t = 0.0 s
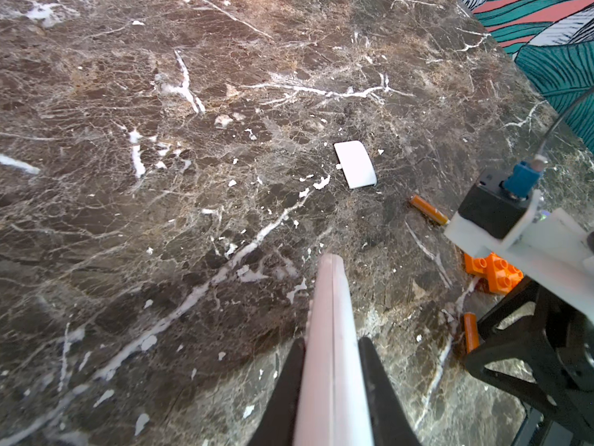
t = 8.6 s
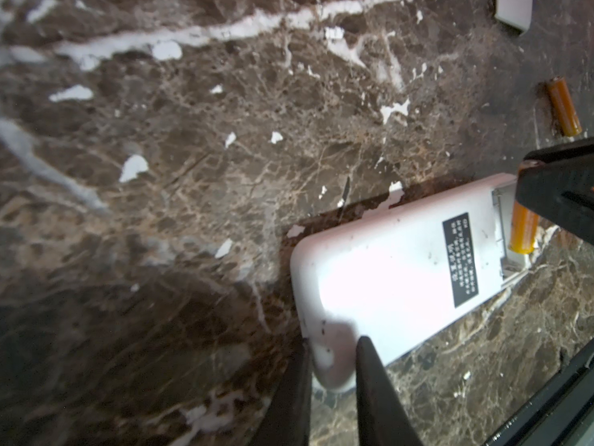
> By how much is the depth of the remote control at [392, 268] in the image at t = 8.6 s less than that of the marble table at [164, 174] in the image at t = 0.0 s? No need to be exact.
10 cm.
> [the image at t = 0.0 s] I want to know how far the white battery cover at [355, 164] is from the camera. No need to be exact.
~27 cm.
